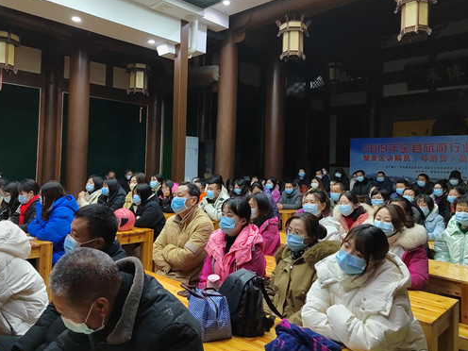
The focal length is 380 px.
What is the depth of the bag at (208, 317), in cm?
179.0
